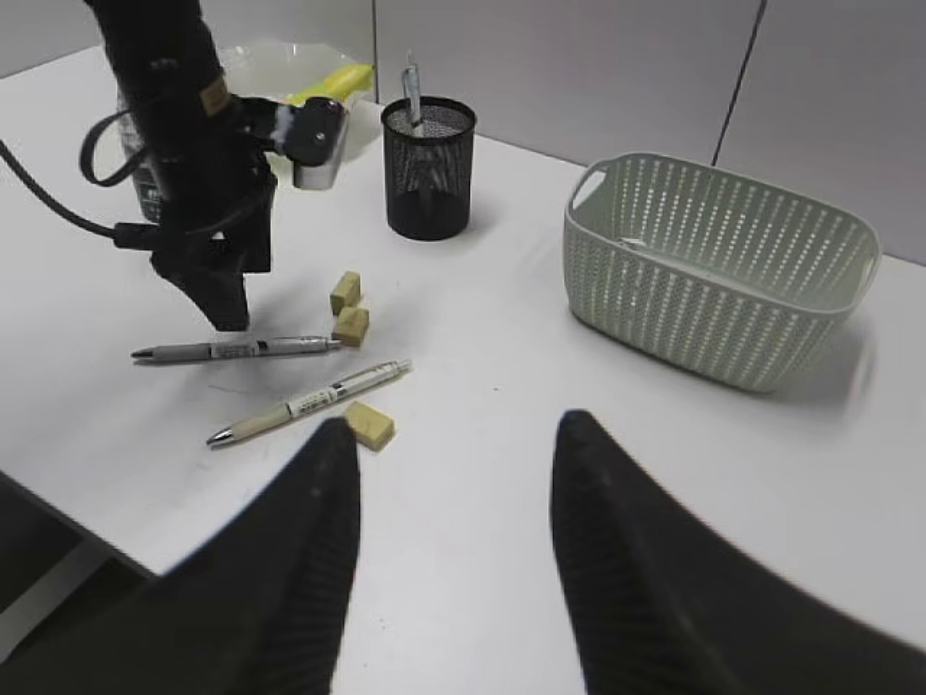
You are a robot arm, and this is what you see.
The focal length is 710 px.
Prompt: Would turning the camera right swing it toward or away from the basket near 783,267?
1) away from 2) toward
Response: 2)

Prompt: In which direction, left or right, would the basket near 783,267 travel across the frame if it were brought toward the middle?
1) right 2) left
Response: 2)

